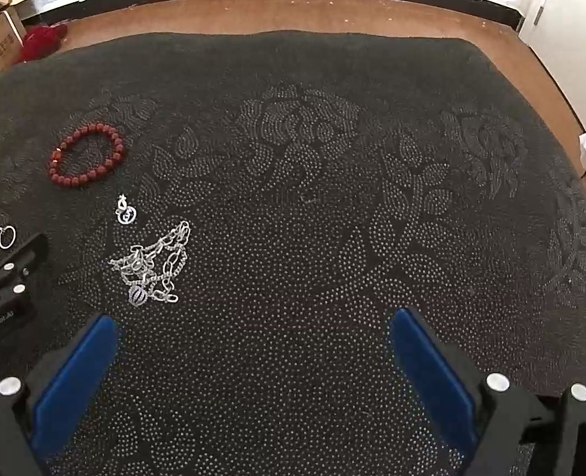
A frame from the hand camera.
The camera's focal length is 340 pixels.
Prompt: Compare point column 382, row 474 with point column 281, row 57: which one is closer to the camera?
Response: point column 382, row 474

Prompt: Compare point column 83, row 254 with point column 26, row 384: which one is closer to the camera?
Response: point column 26, row 384

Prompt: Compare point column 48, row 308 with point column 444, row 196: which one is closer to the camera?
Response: point column 48, row 308

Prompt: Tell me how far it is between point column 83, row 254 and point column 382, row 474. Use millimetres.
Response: 224 mm

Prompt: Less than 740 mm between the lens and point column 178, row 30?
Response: no

